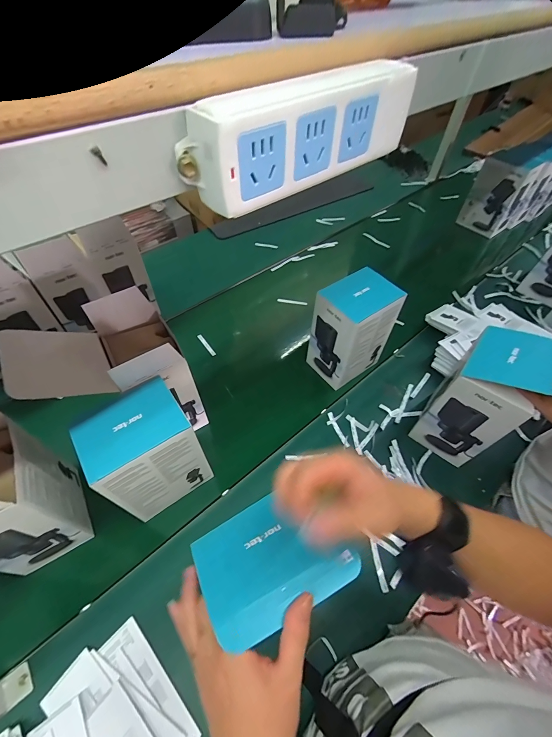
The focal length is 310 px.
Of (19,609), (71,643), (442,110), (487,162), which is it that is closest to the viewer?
(71,643)

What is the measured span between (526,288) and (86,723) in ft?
4.586

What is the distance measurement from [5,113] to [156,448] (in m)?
0.401

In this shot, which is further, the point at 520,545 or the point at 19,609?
the point at 19,609

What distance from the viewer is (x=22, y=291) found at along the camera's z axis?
0.643 metres

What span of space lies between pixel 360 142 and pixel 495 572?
0.405m

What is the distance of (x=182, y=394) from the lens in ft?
1.958

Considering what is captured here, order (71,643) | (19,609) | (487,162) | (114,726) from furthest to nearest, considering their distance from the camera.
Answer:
(487,162) → (19,609) → (71,643) → (114,726)

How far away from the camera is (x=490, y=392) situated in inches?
19.63

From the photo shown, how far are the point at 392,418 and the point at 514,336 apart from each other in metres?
0.282

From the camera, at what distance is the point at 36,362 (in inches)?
18.07

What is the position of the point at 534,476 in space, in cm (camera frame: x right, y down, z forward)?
(46.5, 19.6, 57.0)

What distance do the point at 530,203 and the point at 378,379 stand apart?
1057 millimetres

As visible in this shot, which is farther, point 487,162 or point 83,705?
point 487,162

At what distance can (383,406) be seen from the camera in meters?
0.745

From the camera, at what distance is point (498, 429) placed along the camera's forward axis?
536 millimetres

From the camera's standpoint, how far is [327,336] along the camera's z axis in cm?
69.5

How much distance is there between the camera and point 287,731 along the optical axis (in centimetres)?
22.7

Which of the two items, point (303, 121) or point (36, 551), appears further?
point (36, 551)

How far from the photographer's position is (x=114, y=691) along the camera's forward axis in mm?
446

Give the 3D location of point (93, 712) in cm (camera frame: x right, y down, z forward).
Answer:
(-25.4, 47.6, 42.9)

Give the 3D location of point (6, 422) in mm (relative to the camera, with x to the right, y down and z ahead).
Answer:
(-394, 80, 453)

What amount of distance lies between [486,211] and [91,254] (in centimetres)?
133.4
